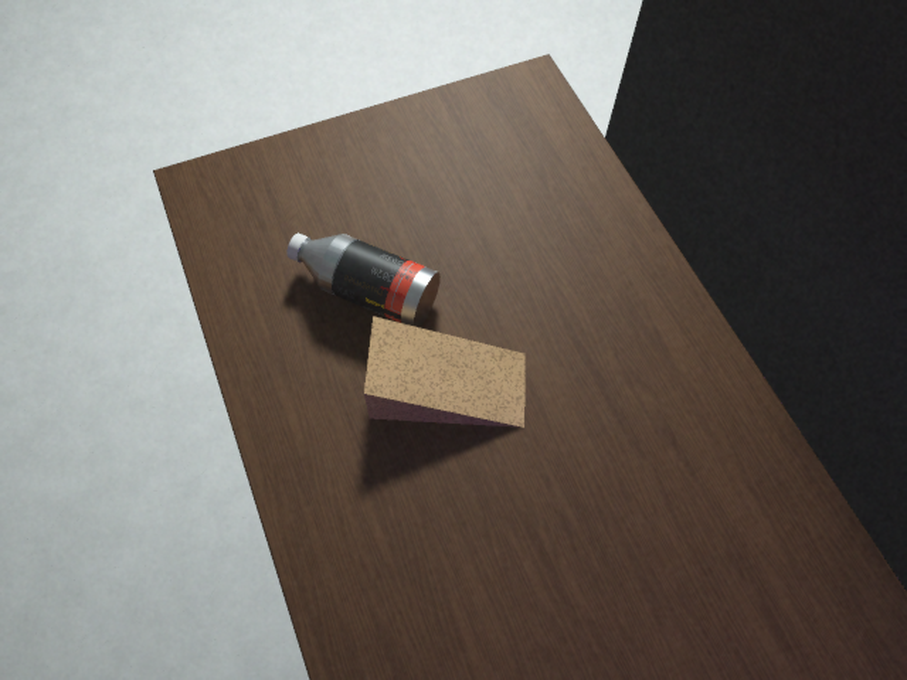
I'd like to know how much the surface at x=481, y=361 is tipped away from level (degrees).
~22 degrees.
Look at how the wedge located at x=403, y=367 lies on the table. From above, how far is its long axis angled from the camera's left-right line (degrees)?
~3 degrees.
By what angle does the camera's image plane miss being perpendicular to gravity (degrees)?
~28 degrees.
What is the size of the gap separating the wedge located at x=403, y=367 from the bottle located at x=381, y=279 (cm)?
~1.0 centimeters.
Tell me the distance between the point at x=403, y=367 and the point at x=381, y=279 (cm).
~10.0 centimeters.
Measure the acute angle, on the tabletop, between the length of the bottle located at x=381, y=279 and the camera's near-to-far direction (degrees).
~67 degrees.
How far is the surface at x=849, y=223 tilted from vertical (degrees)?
~0 degrees.
